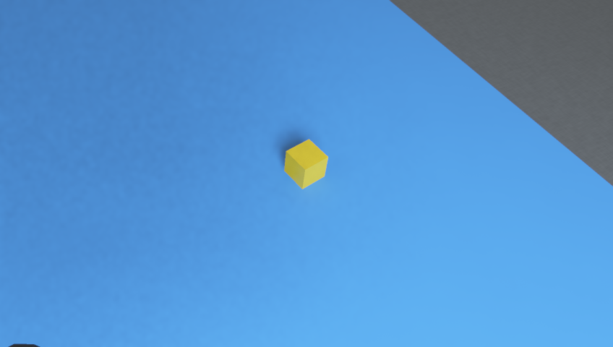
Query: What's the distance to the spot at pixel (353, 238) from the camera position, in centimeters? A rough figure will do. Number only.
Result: 35
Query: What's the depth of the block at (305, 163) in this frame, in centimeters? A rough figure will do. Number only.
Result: 36
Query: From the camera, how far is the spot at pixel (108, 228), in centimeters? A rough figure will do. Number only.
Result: 34
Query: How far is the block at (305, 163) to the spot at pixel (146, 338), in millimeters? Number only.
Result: 155
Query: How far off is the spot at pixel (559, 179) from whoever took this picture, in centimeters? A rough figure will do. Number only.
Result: 41
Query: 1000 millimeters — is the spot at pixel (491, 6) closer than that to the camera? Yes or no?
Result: no
